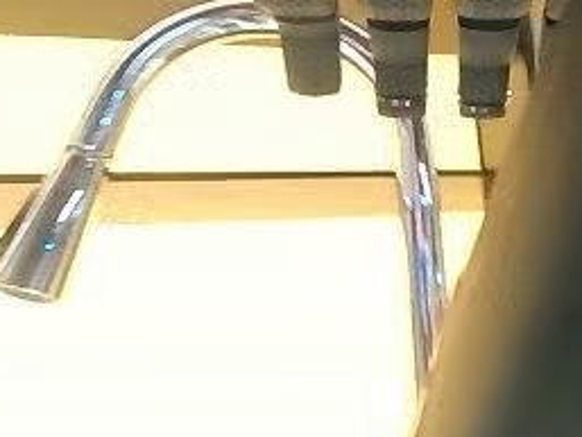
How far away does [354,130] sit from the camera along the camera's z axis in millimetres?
537

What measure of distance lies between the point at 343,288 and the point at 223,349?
0.089 m

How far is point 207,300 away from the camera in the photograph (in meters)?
0.511

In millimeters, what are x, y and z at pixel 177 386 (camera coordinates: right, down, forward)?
(-68, 108, 497)

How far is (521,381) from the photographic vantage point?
74 mm

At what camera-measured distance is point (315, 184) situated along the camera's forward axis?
0.530 metres

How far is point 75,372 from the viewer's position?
49.6 cm

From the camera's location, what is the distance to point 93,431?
1.600ft

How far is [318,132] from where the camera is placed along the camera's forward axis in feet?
1.763

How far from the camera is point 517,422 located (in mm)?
76

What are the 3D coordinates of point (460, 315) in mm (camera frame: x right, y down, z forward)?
(21, 12, 84)

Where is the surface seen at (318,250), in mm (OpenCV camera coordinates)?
(21, 24, 521)

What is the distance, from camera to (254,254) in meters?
0.519
